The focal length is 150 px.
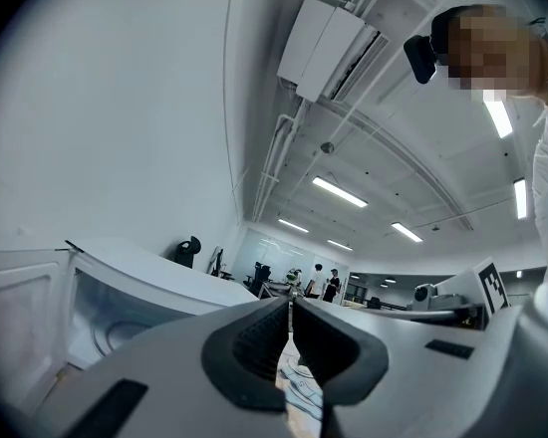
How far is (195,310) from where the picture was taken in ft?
0.751

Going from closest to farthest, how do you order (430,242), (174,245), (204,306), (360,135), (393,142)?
(204,306) → (174,245) → (393,142) → (360,135) → (430,242)

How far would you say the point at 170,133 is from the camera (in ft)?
2.564

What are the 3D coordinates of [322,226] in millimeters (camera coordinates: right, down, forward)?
(1721, 259, 5178)

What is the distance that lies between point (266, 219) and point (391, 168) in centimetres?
402.1

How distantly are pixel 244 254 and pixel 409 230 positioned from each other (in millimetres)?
4882

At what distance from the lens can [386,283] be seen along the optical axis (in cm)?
428.7

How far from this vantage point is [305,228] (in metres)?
5.186

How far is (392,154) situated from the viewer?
2321 mm

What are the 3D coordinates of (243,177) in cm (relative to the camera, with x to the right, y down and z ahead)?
(-64.3, -87.0, 312.6)

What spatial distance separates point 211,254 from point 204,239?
2.780 ft

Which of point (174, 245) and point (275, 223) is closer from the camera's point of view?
point (174, 245)

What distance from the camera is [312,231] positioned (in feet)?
16.948

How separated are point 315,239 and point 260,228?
1947 millimetres

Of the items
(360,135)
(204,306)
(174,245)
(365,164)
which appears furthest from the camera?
(365,164)

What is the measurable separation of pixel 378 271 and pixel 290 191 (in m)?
4.092

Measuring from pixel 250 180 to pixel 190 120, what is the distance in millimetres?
3117

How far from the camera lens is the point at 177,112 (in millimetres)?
735

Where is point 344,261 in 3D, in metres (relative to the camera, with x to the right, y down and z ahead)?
(2.410, 1.459, 4.708)

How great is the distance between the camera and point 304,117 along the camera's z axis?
2.052 meters

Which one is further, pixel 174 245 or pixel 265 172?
pixel 265 172

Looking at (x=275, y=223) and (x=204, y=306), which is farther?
(x=275, y=223)

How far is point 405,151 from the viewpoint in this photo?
6.464ft
